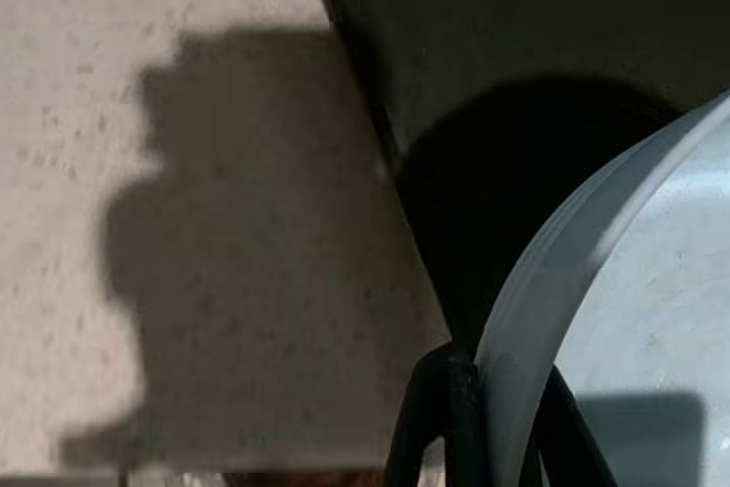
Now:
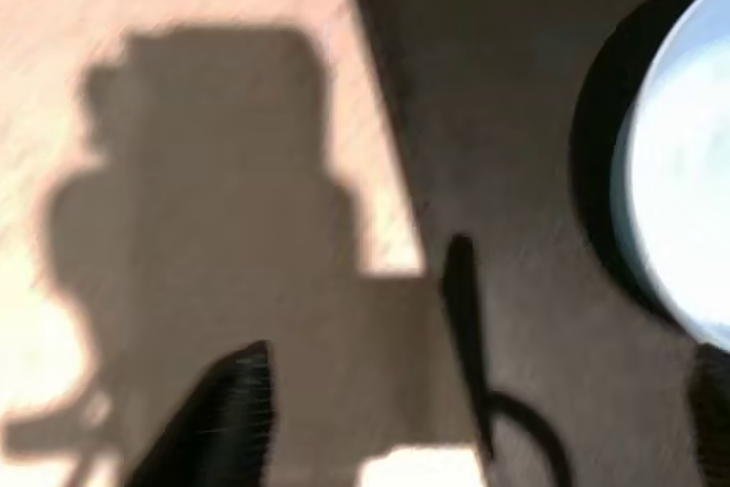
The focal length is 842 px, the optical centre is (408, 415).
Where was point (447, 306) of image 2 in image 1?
[406, 202]
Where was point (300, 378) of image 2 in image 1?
[258, 292]
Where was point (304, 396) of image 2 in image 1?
[264, 311]
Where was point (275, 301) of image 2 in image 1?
[225, 212]
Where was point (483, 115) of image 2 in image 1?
out of view
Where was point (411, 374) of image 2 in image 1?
[376, 280]
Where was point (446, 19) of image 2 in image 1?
out of view
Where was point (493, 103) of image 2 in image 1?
out of view
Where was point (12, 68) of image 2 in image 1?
out of view
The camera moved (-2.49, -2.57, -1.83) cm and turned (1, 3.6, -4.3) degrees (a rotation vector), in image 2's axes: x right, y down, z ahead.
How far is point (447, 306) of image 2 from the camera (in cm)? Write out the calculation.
Same point in image 1: (406, 202)
Lens distortion: small
Without the rotation = (406, 202) rotated by (-1, -3.6, 4.3) degrees = (369, 216)
Disparity in y = 216 - 306 = -90 px
Pixels from centre = 216 - 415 = -199 px
Depth = (focal length * move down - pixels from centre * move ahead) / disparity = (842 * (-2.57) - (-199) * (-1.83)) / (-90) = (-2163.94 - 364.17) / (-90) = -2528.11 / (-90) = 28.1 cm
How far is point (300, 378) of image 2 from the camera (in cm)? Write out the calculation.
Same point in image 1: (258, 292)
Lens distortion: small
Without the rotation = (258, 292) rotated by (-1, -3.6, 4.3) degrees = (212, 292)
Disparity in x = 212 - 300 = -88 px
Pixels from centre = 212 - 408 = -196 px
Depth = (focal length * move right - pixels from centre * move ahead) / disparity = (842 * (-2.49) - (-196) * (-1.83)) / (-88) = (-2096.58 - 358.68) / (-88) = -2455.26 / (-88) = 27.9 cm
